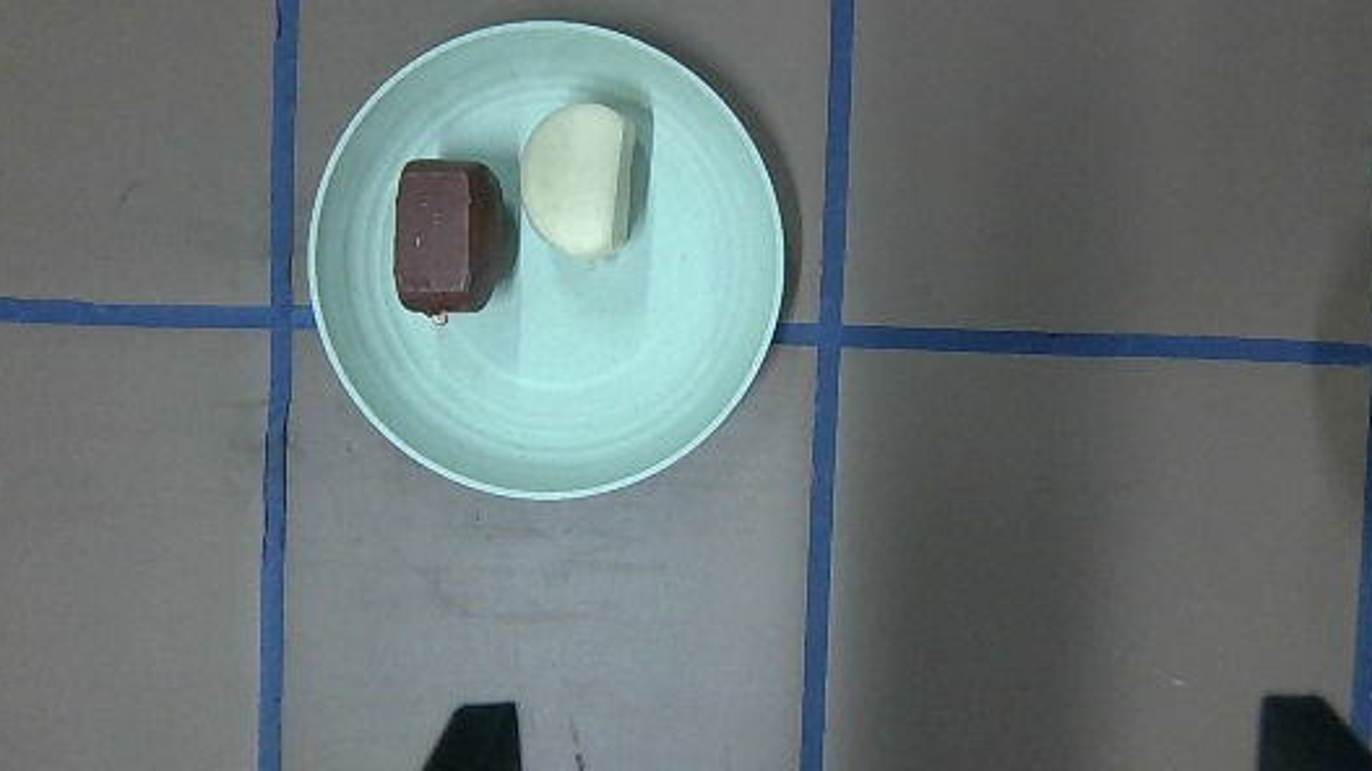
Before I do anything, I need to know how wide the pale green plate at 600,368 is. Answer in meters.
0.199 m.
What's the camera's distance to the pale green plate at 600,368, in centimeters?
52.7 cm.
